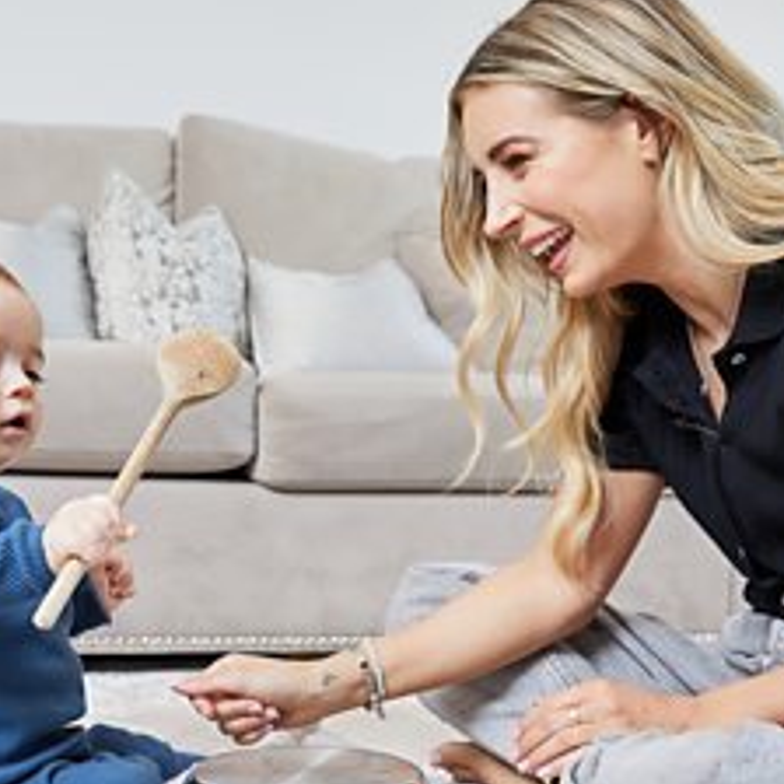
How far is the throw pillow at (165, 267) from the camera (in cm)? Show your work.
Edges: (124, 173), (124, 341)
Actual size: about 27.9 cm
Size in the image = 341 - 173 = 168 px
Focal length: about 1560 px
Distance from the camera = focal length * actual size / size in the image = 1560 * 27.9 / 168 = 259.1 cm
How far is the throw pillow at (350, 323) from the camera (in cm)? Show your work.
Edges: (253, 349), (454, 345)
Actual size: about 34.2 cm
Size in the image = sqrt((454 - 253)^2 + (349 - 345)^2) = 201 px
Distance from the camera = focal length * actual size / size in the image = 1560 * 34.2 / 201 = 265.4 cm
